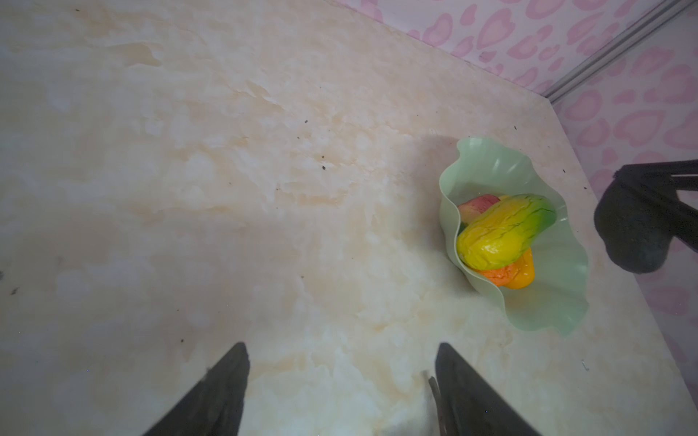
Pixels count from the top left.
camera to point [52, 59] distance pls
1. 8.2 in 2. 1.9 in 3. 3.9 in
1
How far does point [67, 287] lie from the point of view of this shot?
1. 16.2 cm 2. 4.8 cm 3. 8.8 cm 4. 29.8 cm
1
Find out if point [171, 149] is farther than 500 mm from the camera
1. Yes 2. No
2
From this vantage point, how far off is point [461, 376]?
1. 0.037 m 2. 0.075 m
2
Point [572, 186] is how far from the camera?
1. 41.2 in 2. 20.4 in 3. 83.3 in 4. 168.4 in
2
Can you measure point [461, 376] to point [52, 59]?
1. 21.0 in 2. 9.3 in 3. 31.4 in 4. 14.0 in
4
